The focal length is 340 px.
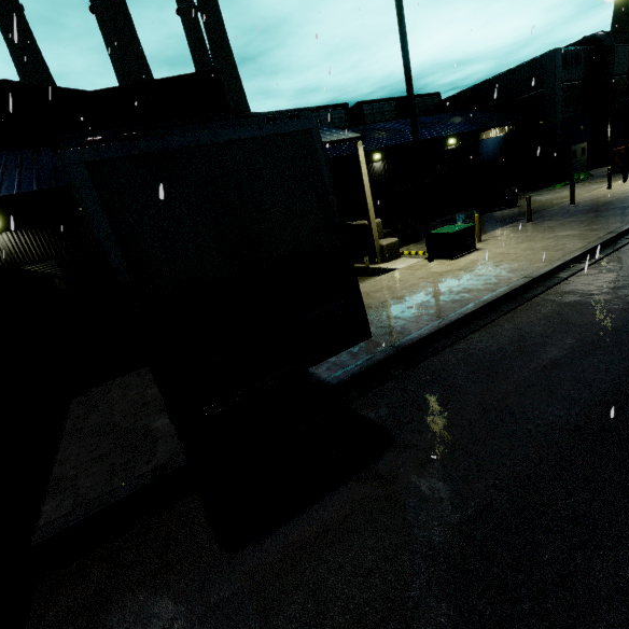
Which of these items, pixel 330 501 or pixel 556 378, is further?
pixel 556 378

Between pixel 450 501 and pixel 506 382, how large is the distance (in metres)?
2.72

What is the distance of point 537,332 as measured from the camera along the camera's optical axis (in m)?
7.24

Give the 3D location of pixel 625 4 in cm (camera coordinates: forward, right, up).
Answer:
(5780, 5169, 5138)

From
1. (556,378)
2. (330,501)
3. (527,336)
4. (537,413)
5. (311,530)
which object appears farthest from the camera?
(527,336)

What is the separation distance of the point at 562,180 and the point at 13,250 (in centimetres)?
3761

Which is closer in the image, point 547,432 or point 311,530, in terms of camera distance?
point 311,530

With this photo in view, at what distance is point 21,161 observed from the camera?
12.8m

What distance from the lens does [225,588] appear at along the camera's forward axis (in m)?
3.70

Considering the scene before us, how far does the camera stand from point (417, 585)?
3291 millimetres

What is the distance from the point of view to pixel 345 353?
7831mm

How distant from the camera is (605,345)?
6.24 metres

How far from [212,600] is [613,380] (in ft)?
20.7

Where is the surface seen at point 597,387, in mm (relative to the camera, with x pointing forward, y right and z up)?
(5274, 4368, -1123)

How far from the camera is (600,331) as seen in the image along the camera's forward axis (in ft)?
22.0

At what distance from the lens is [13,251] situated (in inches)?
575

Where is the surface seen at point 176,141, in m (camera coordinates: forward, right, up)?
(3.32, -1.32, 1.65)

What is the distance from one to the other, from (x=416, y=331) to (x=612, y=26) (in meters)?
87.1

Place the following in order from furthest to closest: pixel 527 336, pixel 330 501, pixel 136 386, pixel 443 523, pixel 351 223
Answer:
1. pixel 351 223
2. pixel 136 386
3. pixel 527 336
4. pixel 330 501
5. pixel 443 523

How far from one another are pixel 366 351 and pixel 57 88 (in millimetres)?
17033

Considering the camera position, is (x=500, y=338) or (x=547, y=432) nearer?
(x=547, y=432)

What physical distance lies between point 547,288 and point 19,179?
52.3 feet

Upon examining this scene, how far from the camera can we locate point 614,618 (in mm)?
2728
